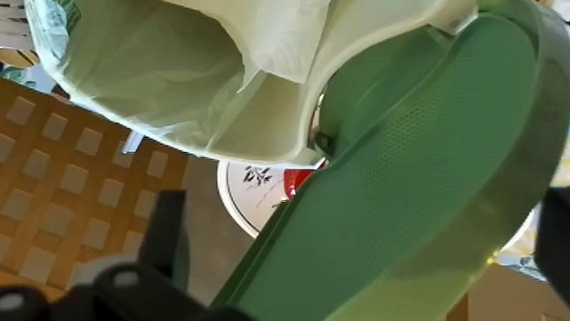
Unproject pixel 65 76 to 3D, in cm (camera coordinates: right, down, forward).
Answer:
(-14.3, -5.4, 41.4)

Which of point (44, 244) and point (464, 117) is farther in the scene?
point (44, 244)

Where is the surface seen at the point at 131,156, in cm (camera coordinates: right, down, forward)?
(-23.9, -0.6, 99.8)

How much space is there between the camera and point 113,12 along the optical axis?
44.3 cm

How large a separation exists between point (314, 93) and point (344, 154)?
0.05 meters

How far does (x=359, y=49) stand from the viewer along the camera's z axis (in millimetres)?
341

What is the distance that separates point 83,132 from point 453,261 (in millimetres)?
842

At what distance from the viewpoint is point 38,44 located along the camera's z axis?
0.39 metres

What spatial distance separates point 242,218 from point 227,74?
1.098 feet

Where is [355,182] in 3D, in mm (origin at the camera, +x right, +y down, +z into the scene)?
(32, 10, 307)

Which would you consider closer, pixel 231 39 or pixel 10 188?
pixel 231 39

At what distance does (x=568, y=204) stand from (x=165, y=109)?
31.4 cm

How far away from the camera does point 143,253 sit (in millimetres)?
125

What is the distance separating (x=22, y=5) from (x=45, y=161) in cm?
41.6

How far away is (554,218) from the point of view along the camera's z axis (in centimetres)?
15.6

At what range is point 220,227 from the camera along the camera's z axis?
4.930ft

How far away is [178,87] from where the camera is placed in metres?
0.44

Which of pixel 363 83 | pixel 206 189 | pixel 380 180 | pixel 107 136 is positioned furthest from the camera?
pixel 206 189

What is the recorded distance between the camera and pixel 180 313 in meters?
0.10

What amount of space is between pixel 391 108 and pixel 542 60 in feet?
0.34

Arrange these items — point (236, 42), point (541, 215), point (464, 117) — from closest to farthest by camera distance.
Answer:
point (541, 215) < point (464, 117) < point (236, 42)

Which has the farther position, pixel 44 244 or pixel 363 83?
pixel 44 244

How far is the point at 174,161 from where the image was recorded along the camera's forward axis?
3.401 feet
